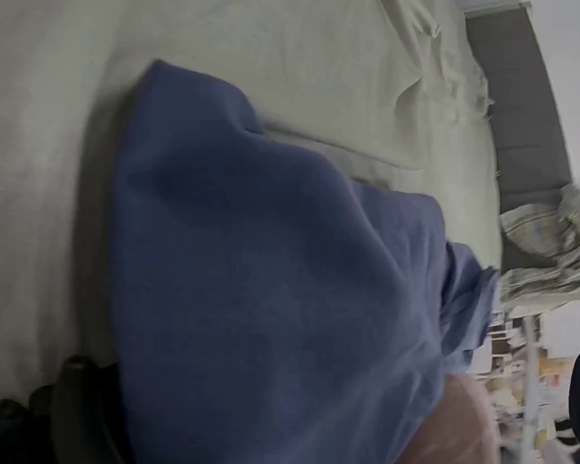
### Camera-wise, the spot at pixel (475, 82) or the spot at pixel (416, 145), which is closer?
The spot at pixel (416, 145).

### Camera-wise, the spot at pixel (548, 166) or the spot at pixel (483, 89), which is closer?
The spot at pixel (548, 166).

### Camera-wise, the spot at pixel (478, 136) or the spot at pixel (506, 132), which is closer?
The spot at pixel (478, 136).

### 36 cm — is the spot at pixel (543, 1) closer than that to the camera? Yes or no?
No.

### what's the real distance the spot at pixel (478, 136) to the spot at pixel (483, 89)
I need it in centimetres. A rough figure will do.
36 cm.

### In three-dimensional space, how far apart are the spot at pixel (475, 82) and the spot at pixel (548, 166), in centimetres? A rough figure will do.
38 cm.

